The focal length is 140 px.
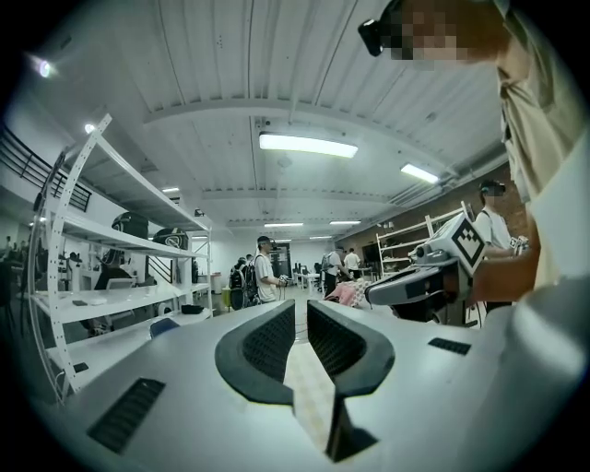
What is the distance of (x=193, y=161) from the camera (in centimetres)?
183.6

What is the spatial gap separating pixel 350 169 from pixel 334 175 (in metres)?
0.361

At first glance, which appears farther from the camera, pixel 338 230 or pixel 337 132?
pixel 338 230

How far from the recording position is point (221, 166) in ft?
6.866

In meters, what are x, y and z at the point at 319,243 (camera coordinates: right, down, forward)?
(0.872, 0.382, 5.457)

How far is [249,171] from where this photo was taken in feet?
7.674

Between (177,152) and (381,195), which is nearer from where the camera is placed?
(177,152)

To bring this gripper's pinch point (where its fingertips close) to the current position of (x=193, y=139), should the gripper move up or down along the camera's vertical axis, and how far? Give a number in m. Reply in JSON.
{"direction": "up", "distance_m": 1.364}

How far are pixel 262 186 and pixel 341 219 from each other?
3.145m

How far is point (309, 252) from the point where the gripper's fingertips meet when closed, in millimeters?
5285

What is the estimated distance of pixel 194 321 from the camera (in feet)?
4.332

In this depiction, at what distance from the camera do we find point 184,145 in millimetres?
1479

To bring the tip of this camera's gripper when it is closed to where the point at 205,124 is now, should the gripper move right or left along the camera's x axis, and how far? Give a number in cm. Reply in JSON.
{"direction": "left", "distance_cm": 115.6}

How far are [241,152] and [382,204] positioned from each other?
390.6 cm

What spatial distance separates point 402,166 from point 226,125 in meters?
2.674

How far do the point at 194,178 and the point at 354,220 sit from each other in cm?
488.1

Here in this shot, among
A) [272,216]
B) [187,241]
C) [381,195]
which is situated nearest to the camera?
[187,241]

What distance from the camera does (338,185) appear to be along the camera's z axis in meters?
3.096

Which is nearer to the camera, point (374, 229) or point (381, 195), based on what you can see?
point (381, 195)

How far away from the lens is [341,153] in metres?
1.589

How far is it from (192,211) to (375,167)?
3.670m

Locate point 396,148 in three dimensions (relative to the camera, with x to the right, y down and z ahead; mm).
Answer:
(1673, -1439, 1836)

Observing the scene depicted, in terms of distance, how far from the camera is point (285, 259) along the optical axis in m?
5.594

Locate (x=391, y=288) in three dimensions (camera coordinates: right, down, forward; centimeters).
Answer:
(13.4, 7.7, 17.0)

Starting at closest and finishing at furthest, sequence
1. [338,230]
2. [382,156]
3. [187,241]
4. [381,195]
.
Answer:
1. [187,241]
2. [382,156]
3. [381,195]
4. [338,230]

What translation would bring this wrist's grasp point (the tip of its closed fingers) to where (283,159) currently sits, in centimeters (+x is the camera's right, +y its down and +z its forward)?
(-18.7, -101.5, 156.2)

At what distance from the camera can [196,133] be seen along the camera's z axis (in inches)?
53.58
